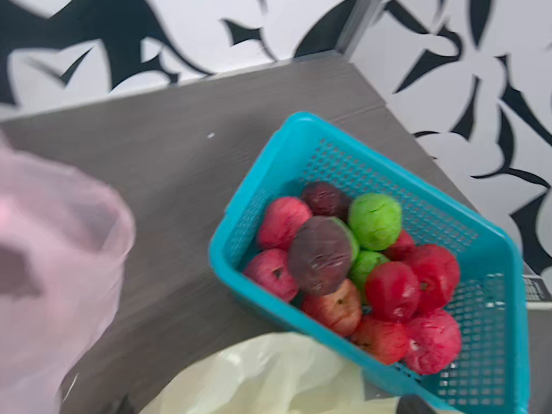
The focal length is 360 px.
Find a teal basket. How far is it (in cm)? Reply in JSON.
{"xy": [310, 152], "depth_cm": 50.3}
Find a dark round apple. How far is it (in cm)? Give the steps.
Position in the image: (321, 247)
Edges: (299, 287), (341, 226)
Apparent size = sqrt((341 - 299)^2 + (287 - 226)^2) = 74 px
Actual size ≈ 7.5 cm
Depth = focal length * actual size / apparent size = 360 * 7.5 / 74 = 36.5 cm
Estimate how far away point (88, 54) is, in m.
0.48
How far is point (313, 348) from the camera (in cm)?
30.8
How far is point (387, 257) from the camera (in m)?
0.48
